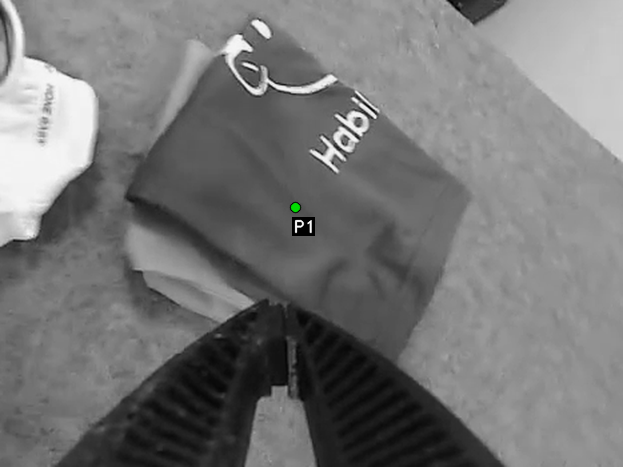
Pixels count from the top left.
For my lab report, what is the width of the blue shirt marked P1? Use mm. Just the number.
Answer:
175
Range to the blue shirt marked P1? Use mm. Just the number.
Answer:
327
